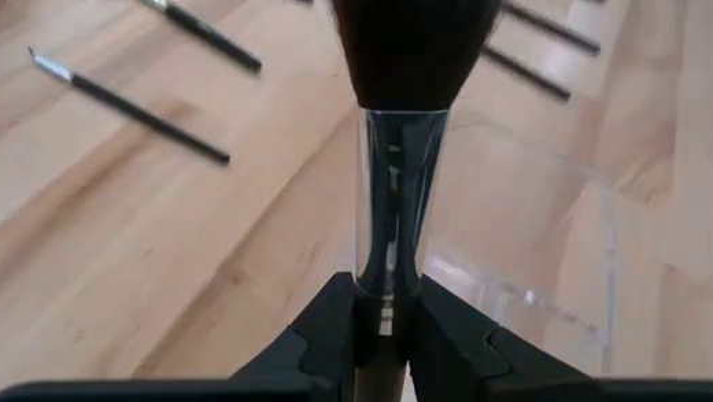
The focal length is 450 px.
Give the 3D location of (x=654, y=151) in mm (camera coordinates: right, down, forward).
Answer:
(183, -30, 278)

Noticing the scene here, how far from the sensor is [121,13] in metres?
0.278

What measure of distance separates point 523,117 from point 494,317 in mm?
139

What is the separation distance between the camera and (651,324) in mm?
205

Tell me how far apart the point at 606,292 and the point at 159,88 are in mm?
253

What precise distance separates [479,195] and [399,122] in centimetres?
17.5

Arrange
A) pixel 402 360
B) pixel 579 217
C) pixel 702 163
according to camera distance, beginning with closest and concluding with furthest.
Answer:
pixel 402 360, pixel 579 217, pixel 702 163

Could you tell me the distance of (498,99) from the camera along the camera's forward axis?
284 millimetres

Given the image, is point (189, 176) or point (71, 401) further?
point (189, 176)

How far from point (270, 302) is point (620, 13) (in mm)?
374

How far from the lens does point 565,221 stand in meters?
0.233

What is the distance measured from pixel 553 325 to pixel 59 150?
9.61 inches

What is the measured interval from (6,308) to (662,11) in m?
0.497

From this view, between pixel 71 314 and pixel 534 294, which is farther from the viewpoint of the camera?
pixel 534 294

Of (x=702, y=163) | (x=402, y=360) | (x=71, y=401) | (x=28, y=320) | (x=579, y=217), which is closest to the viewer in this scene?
(x=71, y=401)

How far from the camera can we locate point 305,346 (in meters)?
0.068

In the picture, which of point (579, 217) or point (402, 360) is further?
point (579, 217)

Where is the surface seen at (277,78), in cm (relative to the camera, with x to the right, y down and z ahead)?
(-4.7, -7.2, 26.4)

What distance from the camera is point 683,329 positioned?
0.206 metres

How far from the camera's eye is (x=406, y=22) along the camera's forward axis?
0.062 metres

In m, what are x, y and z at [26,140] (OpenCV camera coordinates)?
(-0.161, -0.029, 0.210)

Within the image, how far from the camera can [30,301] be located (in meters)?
0.166

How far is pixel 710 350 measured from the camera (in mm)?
201
